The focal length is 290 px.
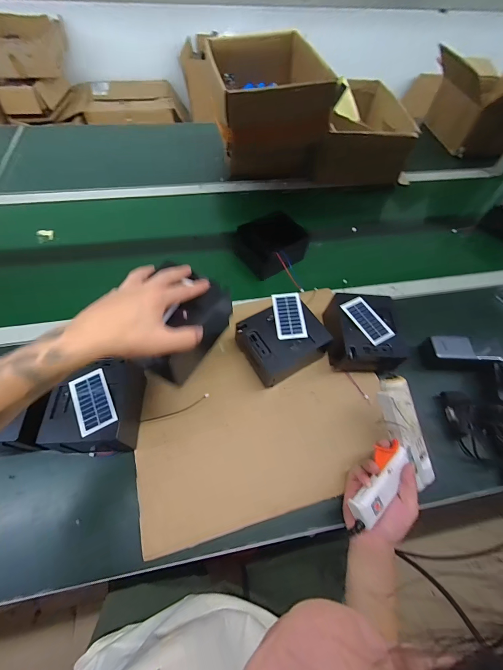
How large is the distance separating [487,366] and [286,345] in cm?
36.5

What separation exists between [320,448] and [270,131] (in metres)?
0.828

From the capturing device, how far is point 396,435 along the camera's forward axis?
43.5 cm

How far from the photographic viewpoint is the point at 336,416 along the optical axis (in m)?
0.520

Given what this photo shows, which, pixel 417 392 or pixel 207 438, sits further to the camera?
pixel 417 392

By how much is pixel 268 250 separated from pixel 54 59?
166.2 cm

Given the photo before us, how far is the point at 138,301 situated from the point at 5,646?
1.199m

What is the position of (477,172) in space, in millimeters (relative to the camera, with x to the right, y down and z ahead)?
(799, -577, 1028)

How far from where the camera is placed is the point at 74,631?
869 mm

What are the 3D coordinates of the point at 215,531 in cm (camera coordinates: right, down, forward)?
(-5.2, 28.5, 42.2)

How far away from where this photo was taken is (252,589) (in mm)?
526

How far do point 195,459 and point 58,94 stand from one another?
199.5 centimetres

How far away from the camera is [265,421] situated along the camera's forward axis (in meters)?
0.514

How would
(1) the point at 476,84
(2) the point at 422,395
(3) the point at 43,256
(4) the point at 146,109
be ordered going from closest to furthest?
(2) the point at 422,395 < (3) the point at 43,256 < (1) the point at 476,84 < (4) the point at 146,109

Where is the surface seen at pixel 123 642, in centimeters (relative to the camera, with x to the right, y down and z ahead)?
(-20.3, 49.1, 46.3)

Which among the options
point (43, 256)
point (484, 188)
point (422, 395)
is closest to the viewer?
point (422, 395)

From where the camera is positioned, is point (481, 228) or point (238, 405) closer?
point (238, 405)

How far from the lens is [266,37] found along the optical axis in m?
0.850

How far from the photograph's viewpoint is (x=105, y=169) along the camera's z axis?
107.4cm

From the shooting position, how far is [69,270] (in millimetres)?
813

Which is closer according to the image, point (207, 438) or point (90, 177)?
point (207, 438)

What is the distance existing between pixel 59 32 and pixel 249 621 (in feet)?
7.960

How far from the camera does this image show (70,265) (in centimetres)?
81.0
